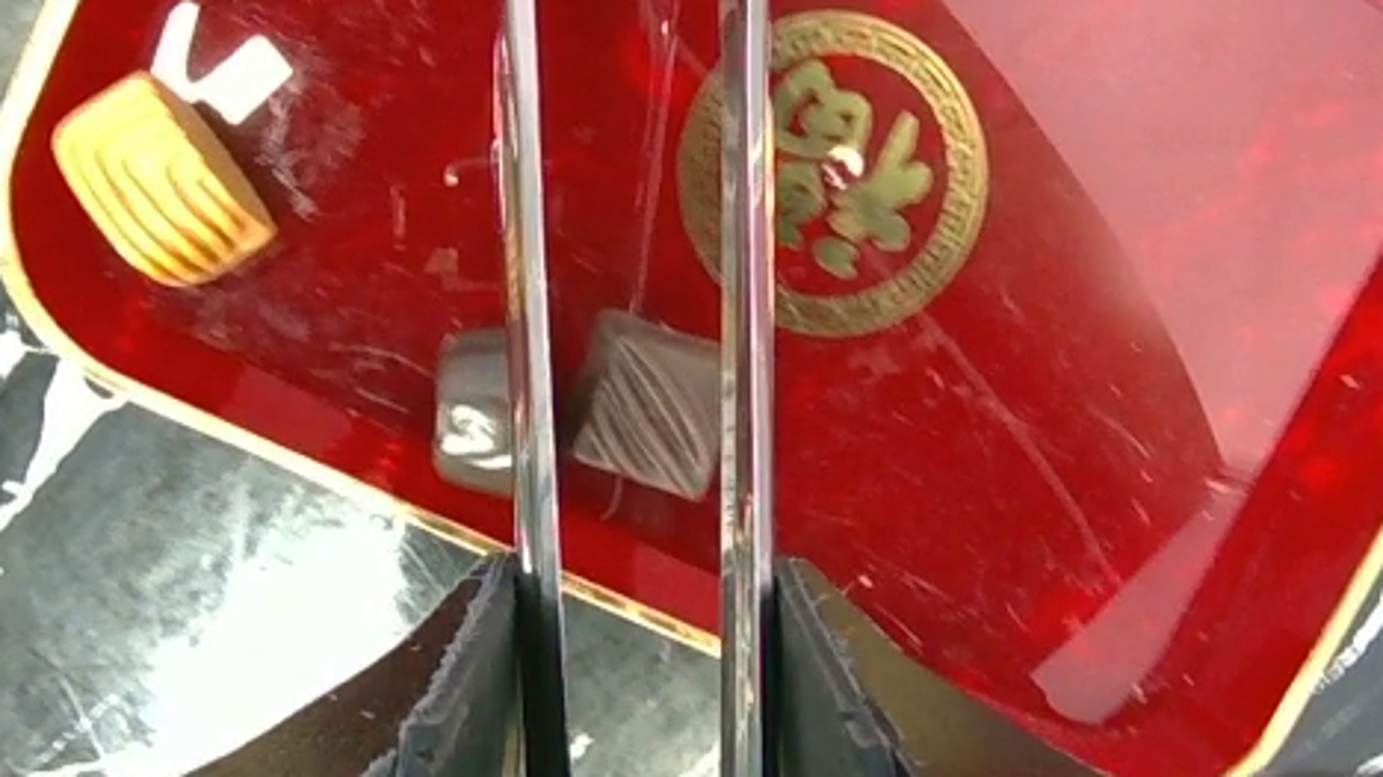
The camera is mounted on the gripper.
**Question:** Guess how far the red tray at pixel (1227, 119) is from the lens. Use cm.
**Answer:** Approximately 21.1 cm.

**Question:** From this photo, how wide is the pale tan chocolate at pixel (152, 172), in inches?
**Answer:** 0.8 in

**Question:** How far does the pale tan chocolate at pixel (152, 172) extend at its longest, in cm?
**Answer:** My estimate is 3.0 cm.

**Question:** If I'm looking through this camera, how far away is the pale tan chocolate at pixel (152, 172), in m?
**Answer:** It's roughly 0.164 m from the lens.

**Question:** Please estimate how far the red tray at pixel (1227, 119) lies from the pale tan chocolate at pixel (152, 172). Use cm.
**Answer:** I'd say 18.4 cm.

